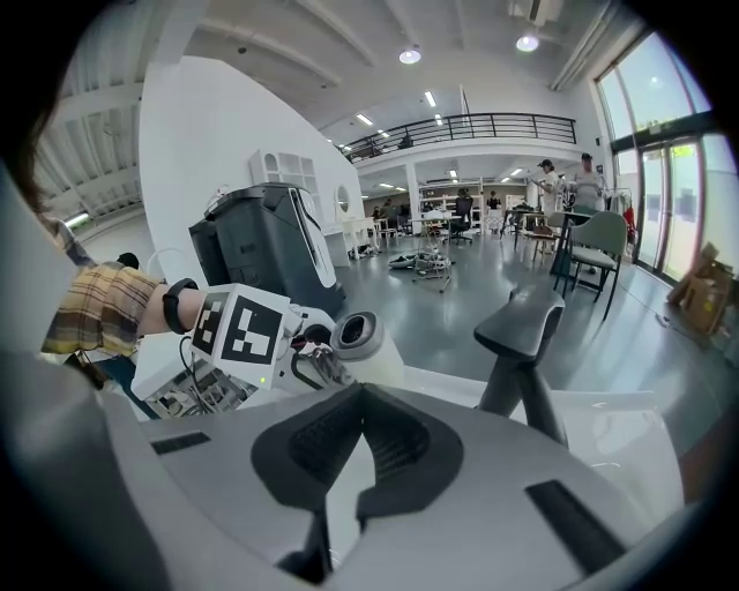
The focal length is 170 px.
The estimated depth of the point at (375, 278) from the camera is 2.13 m.
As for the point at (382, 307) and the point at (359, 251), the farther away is the point at (359, 251).
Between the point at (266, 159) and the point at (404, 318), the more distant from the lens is the point at (266, 159).
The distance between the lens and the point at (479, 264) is 2.10 m.
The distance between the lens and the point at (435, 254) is 2.12 m.
